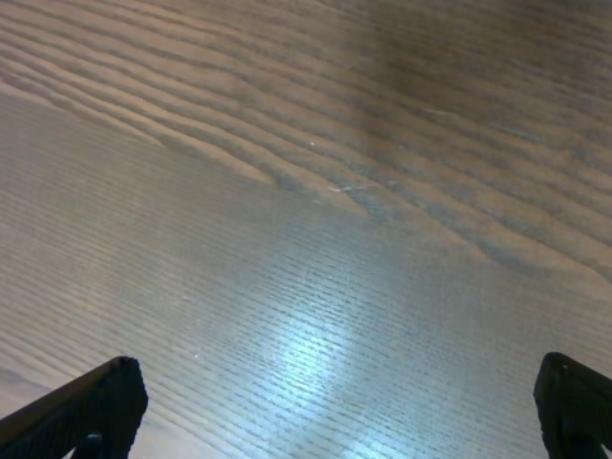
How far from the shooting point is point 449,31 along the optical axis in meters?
0.22

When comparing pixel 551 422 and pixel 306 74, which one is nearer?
pixel 551 422

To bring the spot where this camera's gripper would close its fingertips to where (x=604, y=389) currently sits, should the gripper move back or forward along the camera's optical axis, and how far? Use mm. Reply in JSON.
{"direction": "back", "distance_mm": 24}

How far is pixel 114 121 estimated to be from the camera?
273 millimetres

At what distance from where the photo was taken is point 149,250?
0.28 m

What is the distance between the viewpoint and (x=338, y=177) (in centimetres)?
24.3

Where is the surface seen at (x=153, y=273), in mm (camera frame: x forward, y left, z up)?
(276, 99, -29)

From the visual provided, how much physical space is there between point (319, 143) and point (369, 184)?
0.125 ft

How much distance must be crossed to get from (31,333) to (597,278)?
0.37 metres

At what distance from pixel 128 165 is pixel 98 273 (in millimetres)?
76

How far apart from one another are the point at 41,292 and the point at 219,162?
0.529 ft

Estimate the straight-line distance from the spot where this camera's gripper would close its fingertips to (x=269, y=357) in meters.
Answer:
0.18

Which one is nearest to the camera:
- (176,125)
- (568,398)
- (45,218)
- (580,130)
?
(568,398)

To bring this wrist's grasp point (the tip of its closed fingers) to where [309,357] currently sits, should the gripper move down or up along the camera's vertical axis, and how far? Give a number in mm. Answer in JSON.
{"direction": "down", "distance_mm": 45}

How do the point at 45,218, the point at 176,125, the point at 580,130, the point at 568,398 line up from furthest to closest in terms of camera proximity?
the point at 45,218
the point at 176,125
the point at 580,130
the point at 568,398

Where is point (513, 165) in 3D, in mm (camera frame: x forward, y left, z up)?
(221, -114, 35)

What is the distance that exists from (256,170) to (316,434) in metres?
0.17

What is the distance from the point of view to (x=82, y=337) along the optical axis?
0.29m

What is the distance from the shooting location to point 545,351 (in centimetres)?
22.5

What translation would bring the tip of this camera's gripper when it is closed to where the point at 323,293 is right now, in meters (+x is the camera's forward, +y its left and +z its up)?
(0.156, -0.006, -0.005)

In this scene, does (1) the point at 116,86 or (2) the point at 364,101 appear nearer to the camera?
(2) the point at 364,101

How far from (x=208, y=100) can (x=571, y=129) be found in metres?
0.21

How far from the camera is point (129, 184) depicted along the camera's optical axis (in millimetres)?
275

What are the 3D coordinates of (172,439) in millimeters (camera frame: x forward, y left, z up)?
(284, 90, -142)

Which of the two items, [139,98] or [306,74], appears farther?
[139,98]

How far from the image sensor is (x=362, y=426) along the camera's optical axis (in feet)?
0.83

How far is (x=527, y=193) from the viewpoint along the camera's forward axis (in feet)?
0.72
